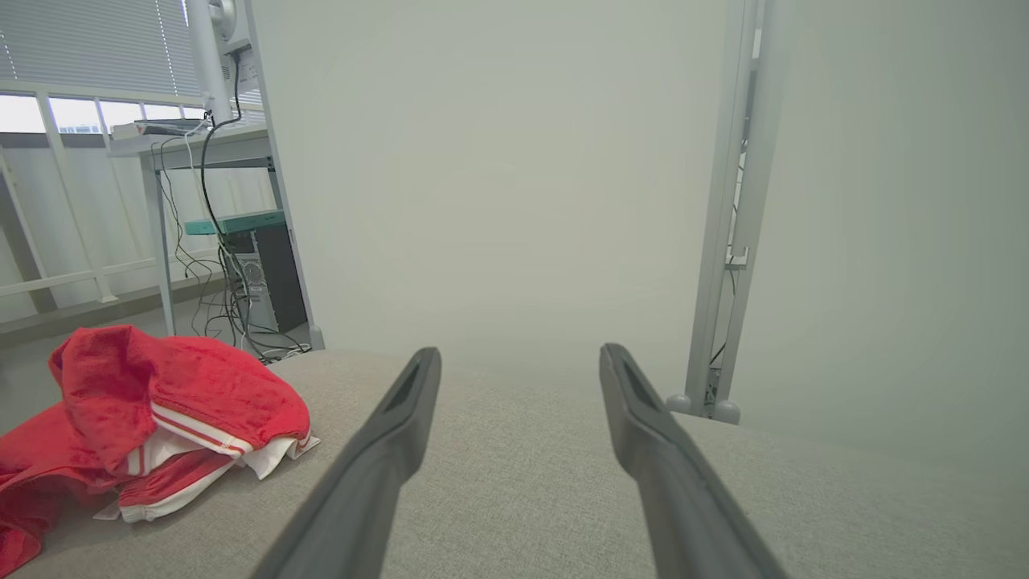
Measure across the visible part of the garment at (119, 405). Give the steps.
Physical size ≈ 14.7 cm
Endpoints: (90, 328), (162, 516)
Apparent size = √((162 - 90)² + (516 - 328)²) = 201 px
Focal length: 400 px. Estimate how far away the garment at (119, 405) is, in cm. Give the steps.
Depth = focal length × physical size / apparent size = 400 × 14.7 / 201 = 29.3 cm
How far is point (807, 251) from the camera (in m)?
0.547
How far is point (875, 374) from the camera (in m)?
0.543
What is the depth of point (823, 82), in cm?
49.0
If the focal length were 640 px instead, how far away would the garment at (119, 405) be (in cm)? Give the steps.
Depth = focal length × physical size / apparent size = 640 × 14.7 / 201 = 46.8 cm
